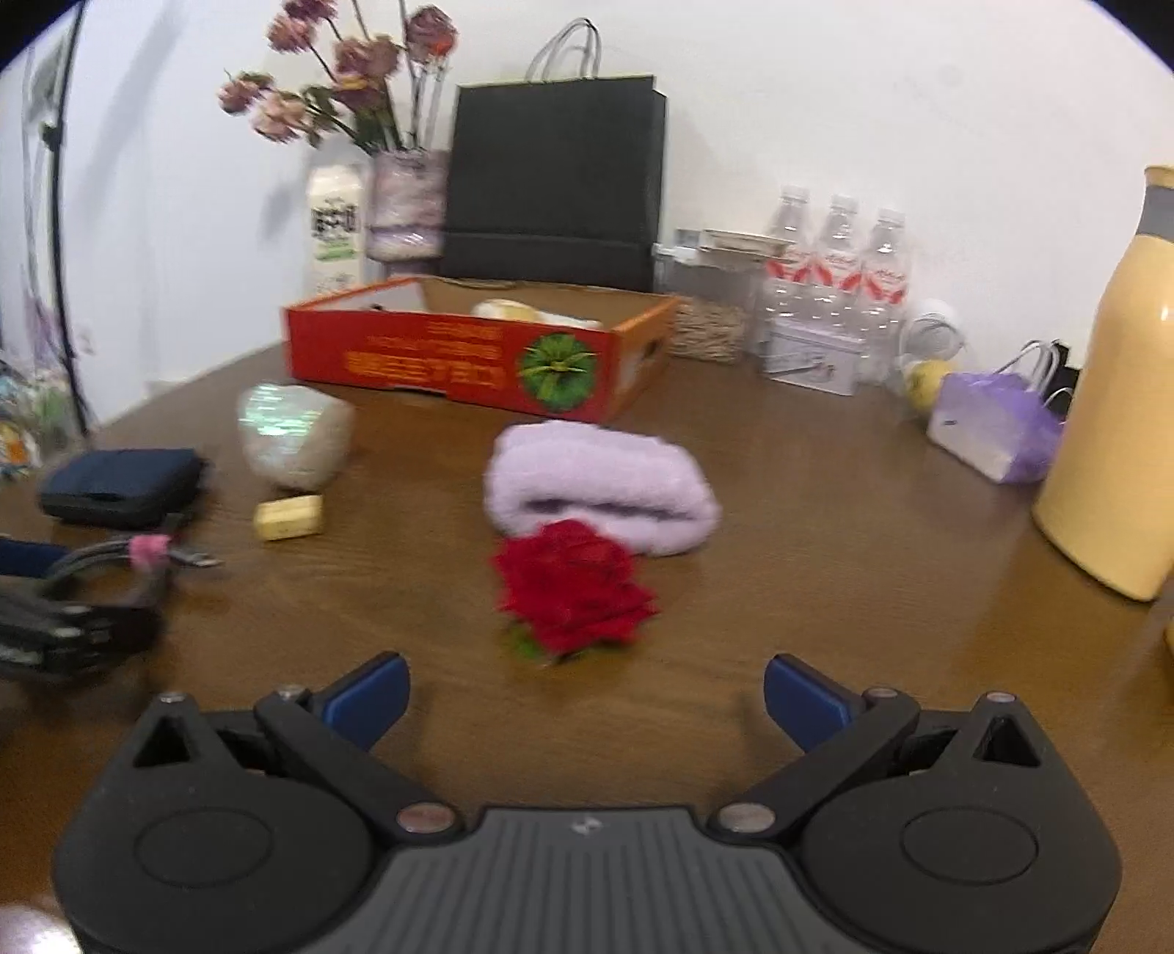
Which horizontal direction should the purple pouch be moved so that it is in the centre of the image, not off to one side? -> Left
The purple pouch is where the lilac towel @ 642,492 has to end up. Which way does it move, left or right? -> Right
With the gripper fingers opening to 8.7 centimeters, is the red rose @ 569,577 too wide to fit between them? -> No
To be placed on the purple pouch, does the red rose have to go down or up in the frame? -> Up
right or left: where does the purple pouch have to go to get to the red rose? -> Left
